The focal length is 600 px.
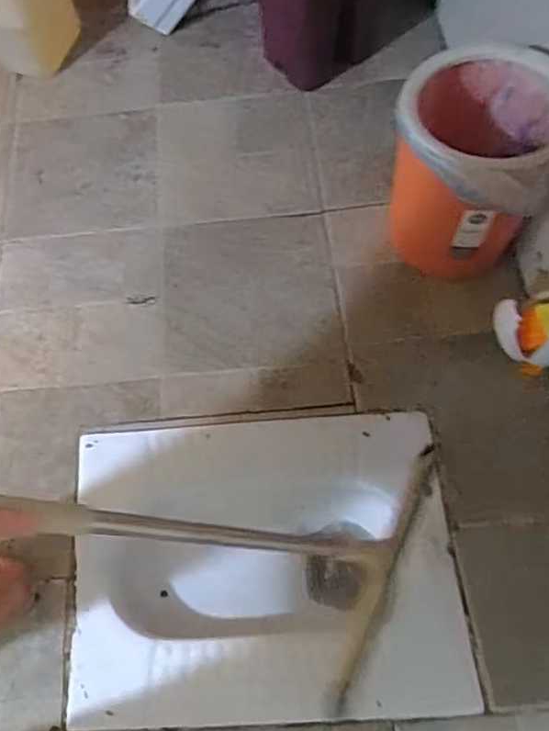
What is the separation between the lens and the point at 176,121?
3.837 ft

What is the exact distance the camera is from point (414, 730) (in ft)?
2.479

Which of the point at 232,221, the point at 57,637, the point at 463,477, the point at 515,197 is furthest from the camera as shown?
the point at 232,221

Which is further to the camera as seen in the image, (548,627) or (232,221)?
(232,221)

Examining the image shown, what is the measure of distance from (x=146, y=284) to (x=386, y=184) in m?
0.464

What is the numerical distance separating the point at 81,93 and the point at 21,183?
0.252 metres

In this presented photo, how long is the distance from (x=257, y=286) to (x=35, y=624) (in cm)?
61.4

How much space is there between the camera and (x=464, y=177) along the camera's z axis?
2.450 feet

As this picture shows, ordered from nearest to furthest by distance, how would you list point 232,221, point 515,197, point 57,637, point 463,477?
1. point 515,197
2. point 57,637
3. point 463,477
4. point 232,221

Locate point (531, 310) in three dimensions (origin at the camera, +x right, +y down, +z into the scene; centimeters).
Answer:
(35.4, -7.6, 85.4)

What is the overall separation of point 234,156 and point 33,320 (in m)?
0.488

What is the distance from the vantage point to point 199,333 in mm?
981

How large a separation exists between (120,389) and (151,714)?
17.93 inches

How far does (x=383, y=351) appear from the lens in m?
0.958

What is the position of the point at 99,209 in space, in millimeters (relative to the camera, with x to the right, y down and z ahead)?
(-330, -293, 1099)

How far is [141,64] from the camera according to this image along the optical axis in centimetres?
123.0

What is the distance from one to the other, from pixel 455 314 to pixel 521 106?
0.307 m

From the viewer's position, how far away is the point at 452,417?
91.1 cm

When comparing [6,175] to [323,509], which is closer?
[323,509]

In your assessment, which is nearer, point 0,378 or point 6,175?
point 0,378

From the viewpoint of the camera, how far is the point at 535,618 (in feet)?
2.633

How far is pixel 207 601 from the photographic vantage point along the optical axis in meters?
0.894

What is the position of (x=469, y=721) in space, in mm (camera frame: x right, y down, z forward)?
(237, 434, 757)
